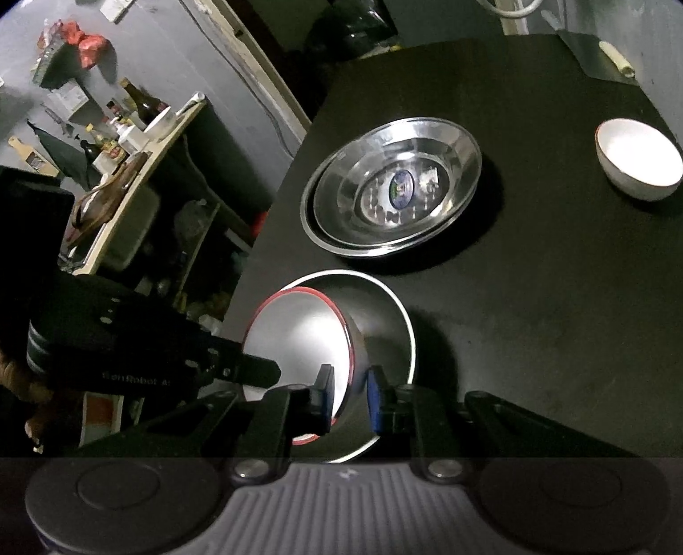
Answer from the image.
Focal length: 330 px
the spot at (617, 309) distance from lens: 16.3 cm
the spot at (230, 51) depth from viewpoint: 77.4 cm
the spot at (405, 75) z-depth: 43.0 cm
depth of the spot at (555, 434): 5.8 cm
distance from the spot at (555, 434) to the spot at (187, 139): 131.9 cm
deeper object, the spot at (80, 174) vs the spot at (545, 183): the spot at (80, 174)
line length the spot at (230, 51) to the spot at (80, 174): 79.5 cm
